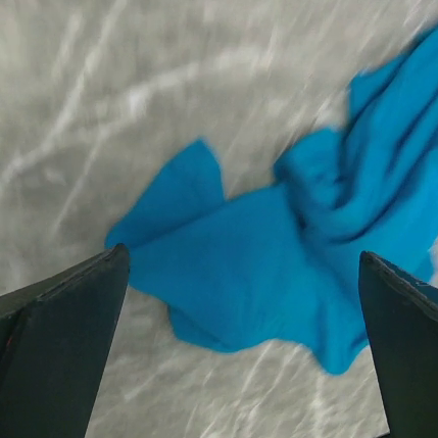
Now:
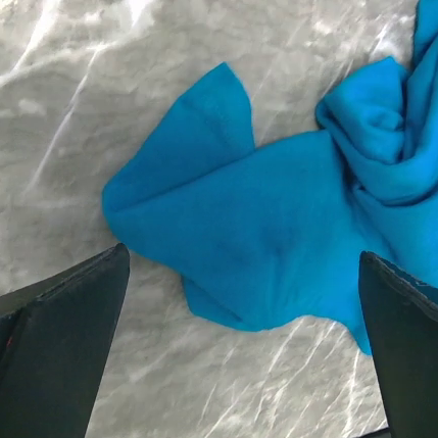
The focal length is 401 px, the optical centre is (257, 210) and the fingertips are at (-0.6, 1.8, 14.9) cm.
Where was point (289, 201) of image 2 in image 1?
[255, 241]
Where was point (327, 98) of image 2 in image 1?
[280, 160]
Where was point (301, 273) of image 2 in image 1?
[266, 300]
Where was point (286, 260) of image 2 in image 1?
[254, 290]
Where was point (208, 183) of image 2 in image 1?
[189, 229]
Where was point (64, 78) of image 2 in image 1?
[79, 153]
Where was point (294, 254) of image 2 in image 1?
[261, 285]
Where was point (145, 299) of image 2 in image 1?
[137, 327]
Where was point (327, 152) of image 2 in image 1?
[282, 202]
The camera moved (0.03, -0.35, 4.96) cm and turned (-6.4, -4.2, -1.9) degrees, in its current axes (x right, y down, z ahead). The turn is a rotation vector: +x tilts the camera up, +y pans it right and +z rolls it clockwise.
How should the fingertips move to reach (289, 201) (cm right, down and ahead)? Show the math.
Same point in image 1: (255, 241)
Lens distortion: small
Corrected for the turn = (255, 241) rotated by (6.4, 4.2, 1.9) degrees = (284, 197)
Shift in x = 284 − 289 = -5 px, too small to triangulate
Depth by eye ≈ 19.4 cm
Right of the camera = (x − centre x) × depth ÷ focal length = (289 − 257) × 19.4 ÷ 401 = 1.5 cm
Down from the camera = (y − centre y) × depth ÷ focal length = (201 − 210) × 19.4 ÷ 401 = -0.4 cm
From the fingertips = (right, down, depth) − fingertips = (1.5, -0.4, 19.4) − (-0.6, 1.8, 14.9) = (2.1, -2.2, 4.5) cm
Would the fingertips close on that exact spot? no
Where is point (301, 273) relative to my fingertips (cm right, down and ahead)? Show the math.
Same point in image 1: (266, 300)
Lens distortion: small
Corrected for the turn = (266, 300) rotated by (6.4, 4.2, 1.9) degrees = (293, 255)
Shift in y = 255 − 273 = -18 px
Pixels from centre = 255 − 210 = 45 px
Depth = (focal length × move down − pixels from centre × move ahead) ÷ shift = (401 × (-0.35) − 45 × 4.96) ÷ (-18) = (-140.35 − 223.2) ÷ (-18) = -363.55 ÷ (-18) = 20.2 cm
Right of the camera = (x − centre x) × depth ÷ focal length = (301 − 257) × 20.2 ÷ 401 = 2.2 cm
Down from the camera = (y − centre y) × depth ÷ focal length = (273 − 210) × 20.2 ÷ 401 = 3.2 cm
From the fingertips = (right, down, depth) − fingertips = (2.2, 3.2, 20.2) − (-0.6, 1.8, 14.9) = (2.8, 1.4, 5.3) cm
Would the fingertips close on that exact spot? no
